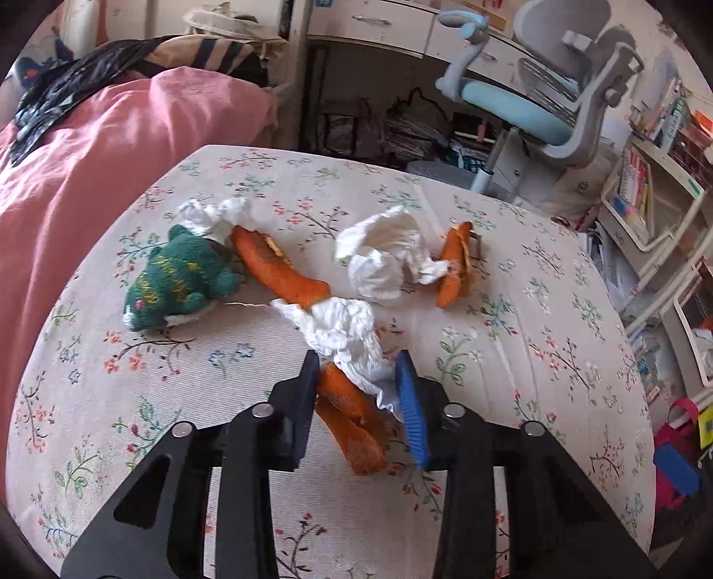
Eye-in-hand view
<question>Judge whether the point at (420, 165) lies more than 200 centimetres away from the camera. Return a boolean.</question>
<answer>False</answer>
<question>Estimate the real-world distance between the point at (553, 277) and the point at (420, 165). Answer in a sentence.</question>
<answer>The straight-line distance between the point at (553, 277) and the point at (420, 165) is 81.1 centimetres.</answer>
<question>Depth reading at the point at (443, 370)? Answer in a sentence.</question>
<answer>The point at (443, 370) appears at a camera distance of 13.9 centimetres.</answer>
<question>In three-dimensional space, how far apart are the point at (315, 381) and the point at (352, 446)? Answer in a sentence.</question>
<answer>The real-world distance between the point at (315, 381) and the point at (352, 446) is approximately 3.1 centimetres.</answer>
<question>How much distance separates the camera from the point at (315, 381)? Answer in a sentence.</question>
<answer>The distance from the camera to the point at (315, 381) comes out to 10.2 centimetres.</answer>
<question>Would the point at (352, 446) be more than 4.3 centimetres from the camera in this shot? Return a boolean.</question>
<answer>True</answer>
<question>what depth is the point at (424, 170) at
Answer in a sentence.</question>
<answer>Looking through the camera, the point at (424, 170) is about 85.7 centimetres away.</answer>
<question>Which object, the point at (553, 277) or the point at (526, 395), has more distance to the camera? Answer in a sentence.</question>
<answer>Out of the point at (553, 277) and the point at (526, 395), the one further from the camera is the point at (553, 277).</answer>
